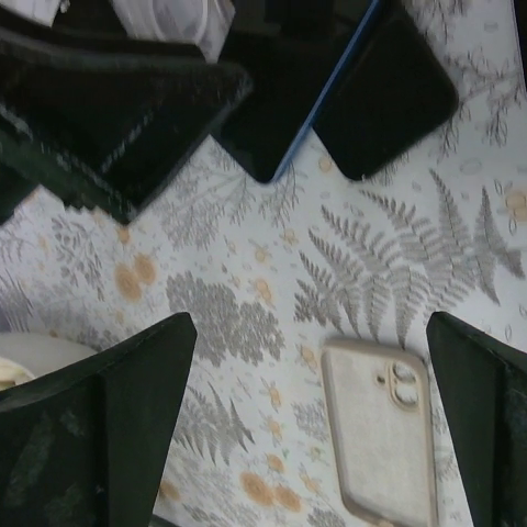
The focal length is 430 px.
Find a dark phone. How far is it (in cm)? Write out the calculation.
Pixel: (394, 96)
Edge pixels: (318, 135), (430, 52)
Apparent span = √((430 − 318)² + (135 − 52)²) = 139 px
Real span ≈ 7.0 cm
Distance from the camera = focal length × real span / apparent span = 430 × 7.0 / 139 = 21.7 cm
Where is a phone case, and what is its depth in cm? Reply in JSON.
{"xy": [376, 384], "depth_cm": 28.8}
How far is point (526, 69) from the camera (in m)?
0.176
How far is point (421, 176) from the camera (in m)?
0.224
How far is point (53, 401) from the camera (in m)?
0.074
